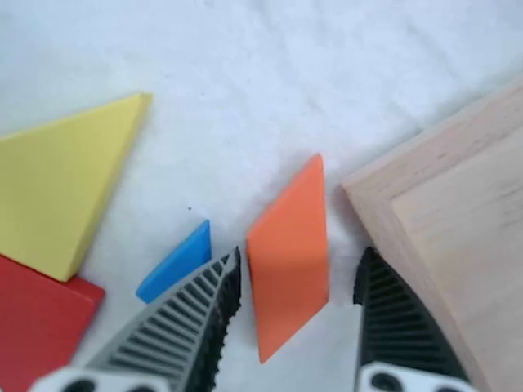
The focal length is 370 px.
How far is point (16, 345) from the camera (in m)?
0.13
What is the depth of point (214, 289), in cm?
10.2
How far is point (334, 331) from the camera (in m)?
0.13
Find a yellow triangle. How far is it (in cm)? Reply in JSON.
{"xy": [61, 184], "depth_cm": 11.0}
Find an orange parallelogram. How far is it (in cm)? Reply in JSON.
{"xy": [288, 253], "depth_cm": 11.8}
